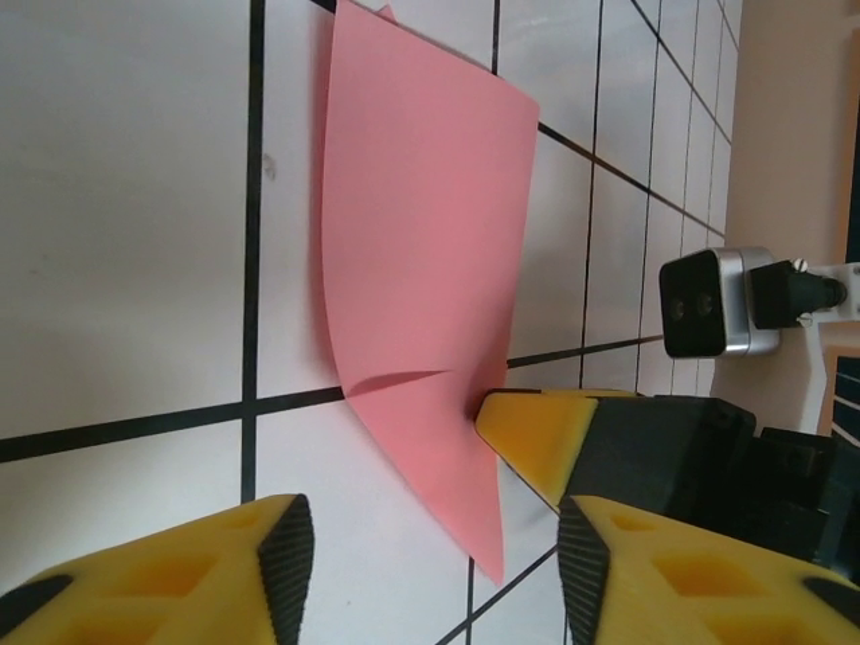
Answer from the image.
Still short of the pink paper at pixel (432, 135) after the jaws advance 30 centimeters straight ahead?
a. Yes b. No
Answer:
b. No
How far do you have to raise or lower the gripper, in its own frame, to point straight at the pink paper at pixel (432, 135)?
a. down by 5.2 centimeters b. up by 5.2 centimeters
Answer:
b. up by 5.2 centimeters
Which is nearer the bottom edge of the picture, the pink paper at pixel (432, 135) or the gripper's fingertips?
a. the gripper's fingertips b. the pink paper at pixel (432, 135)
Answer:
a. the gripper's fingertips
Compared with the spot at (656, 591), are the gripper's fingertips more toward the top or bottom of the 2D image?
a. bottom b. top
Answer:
b. top
